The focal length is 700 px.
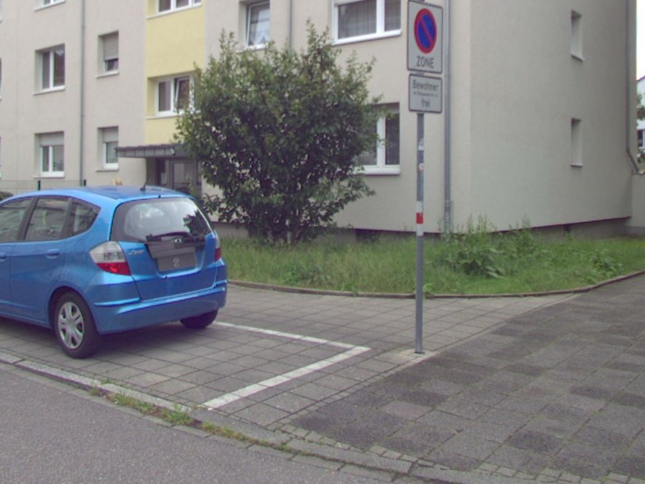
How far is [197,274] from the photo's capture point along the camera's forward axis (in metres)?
6.53

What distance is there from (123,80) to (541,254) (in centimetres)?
1272

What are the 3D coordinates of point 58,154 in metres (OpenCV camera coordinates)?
(-8.78, -2.78, 22.12)

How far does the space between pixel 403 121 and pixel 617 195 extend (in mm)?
10438

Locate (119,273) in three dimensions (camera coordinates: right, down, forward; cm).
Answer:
(-178, 27, 597)

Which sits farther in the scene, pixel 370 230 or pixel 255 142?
pixel 370 230

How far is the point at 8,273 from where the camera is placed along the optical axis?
21.8 ft

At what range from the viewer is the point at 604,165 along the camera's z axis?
2062 cm

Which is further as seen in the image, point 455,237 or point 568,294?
point 455,237

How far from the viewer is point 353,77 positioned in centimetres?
1231

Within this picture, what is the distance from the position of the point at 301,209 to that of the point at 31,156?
13593 mm

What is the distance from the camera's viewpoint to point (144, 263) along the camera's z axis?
603 cm

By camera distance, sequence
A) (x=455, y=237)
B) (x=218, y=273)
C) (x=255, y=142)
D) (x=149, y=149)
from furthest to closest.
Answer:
(x=149, y=149)
(x=455, y=237)
(x=255, y=142)
(x=218, y=273)

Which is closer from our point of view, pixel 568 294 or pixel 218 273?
pixel 218 273

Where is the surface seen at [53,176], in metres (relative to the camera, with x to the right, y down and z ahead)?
(-8.71, -2.02, 21.61)

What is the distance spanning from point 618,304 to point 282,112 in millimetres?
5680

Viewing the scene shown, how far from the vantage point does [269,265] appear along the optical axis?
10652mm

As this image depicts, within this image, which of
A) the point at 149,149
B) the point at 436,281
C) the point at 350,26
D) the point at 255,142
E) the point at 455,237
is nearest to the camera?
the point at 436,281

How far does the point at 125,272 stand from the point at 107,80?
15213 mm

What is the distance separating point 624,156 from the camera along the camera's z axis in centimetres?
2238

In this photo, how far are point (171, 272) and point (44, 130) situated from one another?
17320 mm

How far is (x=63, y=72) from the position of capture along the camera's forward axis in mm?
23136

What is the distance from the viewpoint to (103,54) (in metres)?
19.9
